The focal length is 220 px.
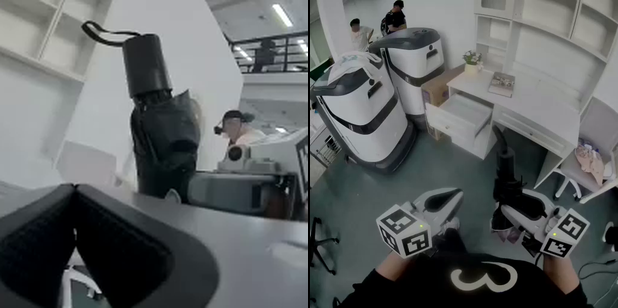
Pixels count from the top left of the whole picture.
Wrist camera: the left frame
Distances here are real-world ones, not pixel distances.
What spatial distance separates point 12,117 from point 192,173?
52.15 inches

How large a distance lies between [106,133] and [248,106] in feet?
15.155

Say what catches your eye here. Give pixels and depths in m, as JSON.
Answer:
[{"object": "umbrella", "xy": [155, 122], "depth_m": 0.185}]

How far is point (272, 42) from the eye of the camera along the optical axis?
189.46 inches

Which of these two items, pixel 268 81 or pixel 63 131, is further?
pixel 268 81

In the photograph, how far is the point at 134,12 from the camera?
1.485 metres

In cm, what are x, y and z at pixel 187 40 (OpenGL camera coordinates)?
(35.8, 99.3, -190.6)

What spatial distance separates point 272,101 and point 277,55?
3.524 ft

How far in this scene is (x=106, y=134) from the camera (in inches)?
63.89

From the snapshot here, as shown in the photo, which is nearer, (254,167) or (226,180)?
(226,180)

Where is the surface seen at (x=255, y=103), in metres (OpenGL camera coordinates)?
(2.338, 1.008, -5.129)

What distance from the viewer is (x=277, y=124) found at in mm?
5944

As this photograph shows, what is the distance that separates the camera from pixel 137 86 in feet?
0.605

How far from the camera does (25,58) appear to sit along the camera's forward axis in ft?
3.103

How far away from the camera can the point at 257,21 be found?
492.3cm

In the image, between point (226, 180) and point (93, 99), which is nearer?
point (226, 180)

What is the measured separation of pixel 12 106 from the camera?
114.8 cm

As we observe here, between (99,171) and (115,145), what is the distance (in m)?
0.238
